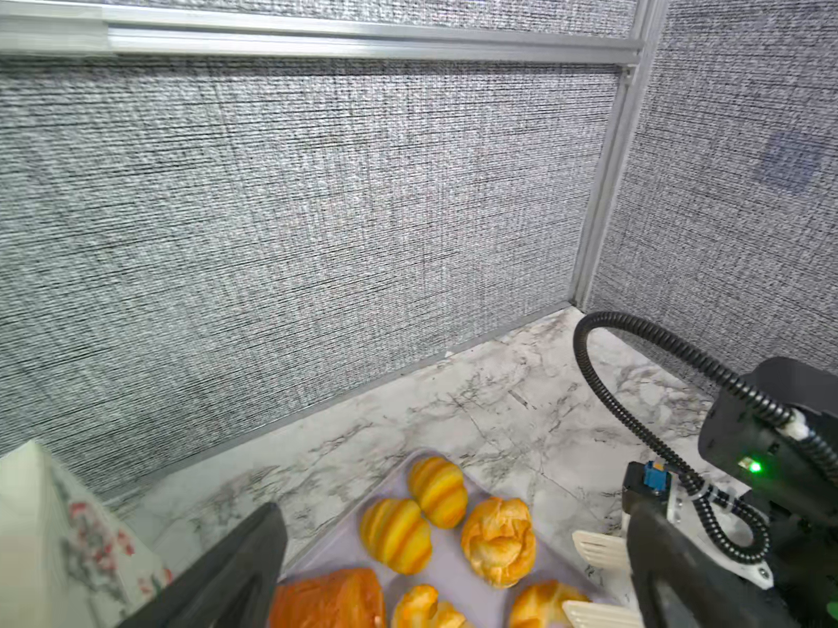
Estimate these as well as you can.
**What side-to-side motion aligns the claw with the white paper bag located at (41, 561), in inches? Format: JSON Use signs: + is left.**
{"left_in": 8.0}

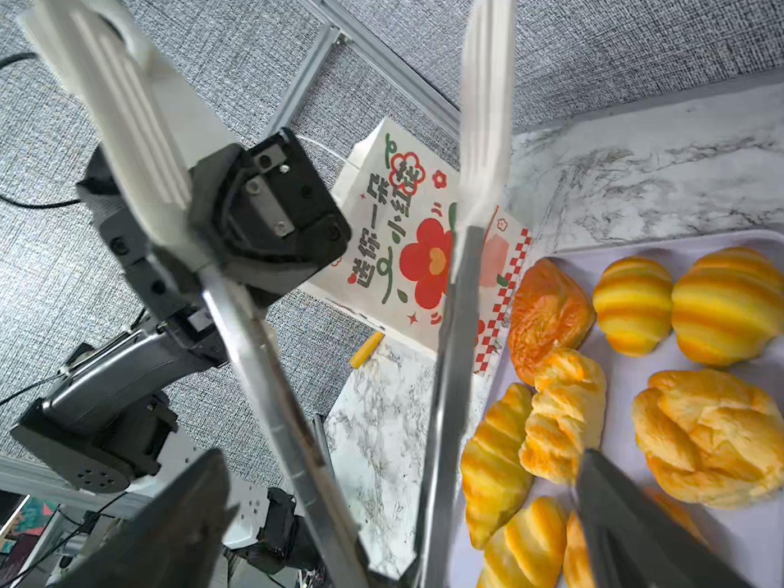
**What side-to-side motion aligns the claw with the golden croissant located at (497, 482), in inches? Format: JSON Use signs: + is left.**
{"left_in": -3.6}

